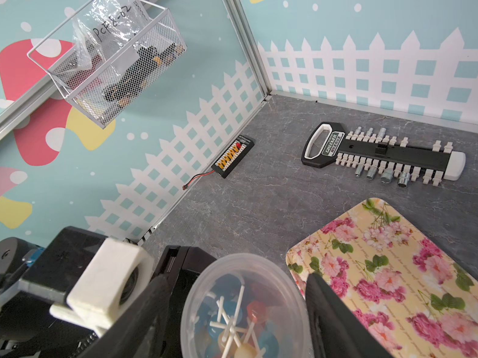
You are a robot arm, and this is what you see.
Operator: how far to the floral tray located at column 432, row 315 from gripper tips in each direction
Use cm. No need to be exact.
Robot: Right: 28 cm / down: 20 cm / forward: 11 cm.
